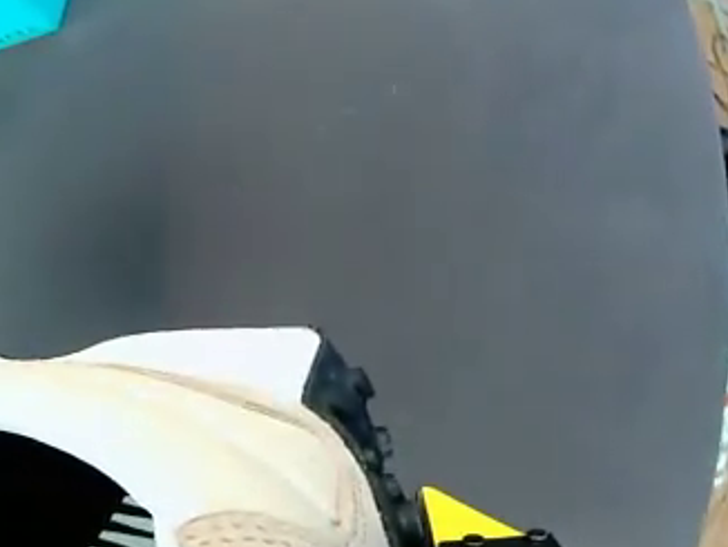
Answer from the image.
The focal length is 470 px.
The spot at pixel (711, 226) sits 37 cm from the camera.
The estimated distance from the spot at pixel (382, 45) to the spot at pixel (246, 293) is 22 cm.
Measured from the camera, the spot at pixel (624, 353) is 35 cm away.
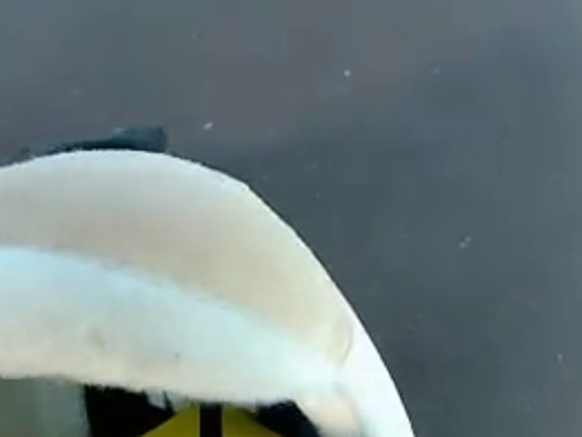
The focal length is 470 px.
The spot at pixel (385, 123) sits 16 cm from the camera.
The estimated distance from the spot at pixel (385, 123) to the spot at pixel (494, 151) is 5 cm.
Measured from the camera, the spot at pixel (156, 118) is 15 cm away.
